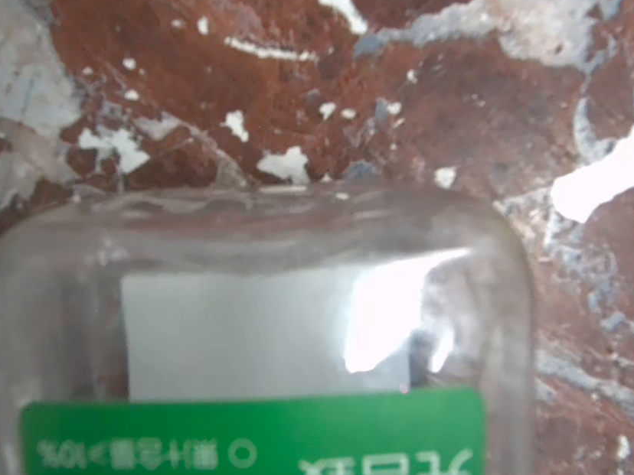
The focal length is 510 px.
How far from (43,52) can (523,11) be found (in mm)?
87

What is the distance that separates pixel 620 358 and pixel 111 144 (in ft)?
0.346

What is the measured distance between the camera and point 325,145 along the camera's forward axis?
3.76 inches

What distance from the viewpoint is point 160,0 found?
0.089 metres

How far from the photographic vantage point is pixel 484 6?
9.4 cm

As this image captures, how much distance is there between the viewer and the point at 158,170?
9.4 centimetres

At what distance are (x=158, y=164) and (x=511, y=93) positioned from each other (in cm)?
6.6

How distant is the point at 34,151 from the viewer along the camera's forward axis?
0.091m

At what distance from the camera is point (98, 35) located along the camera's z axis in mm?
89

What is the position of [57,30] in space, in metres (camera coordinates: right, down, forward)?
(-0.047, -0.035, 0.088)

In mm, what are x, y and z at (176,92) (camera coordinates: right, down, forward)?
(-26, -25, 92)

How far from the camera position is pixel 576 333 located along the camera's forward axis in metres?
0.106

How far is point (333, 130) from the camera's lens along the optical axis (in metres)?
0.095
